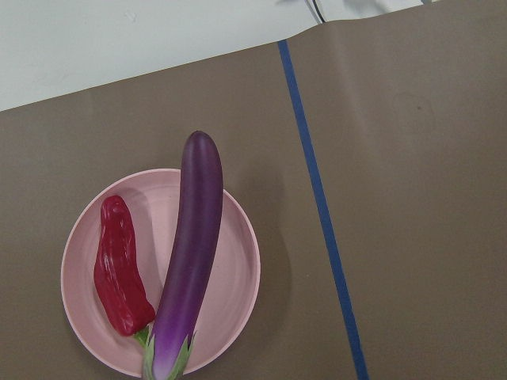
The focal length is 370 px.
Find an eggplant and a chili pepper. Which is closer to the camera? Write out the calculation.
Eggplant: pixel (168, 350), depth ≈ 30.7 cm
Chili pepper: pixel (119, 284), depth ≈ 34.4 cm
Depths: 30.7 < 34.4
Closer: eggplant
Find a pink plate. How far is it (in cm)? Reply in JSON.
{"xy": [150, 191], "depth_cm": 39.1}
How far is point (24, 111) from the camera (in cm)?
44.6
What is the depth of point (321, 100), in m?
0.40
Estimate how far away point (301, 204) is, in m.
0.38
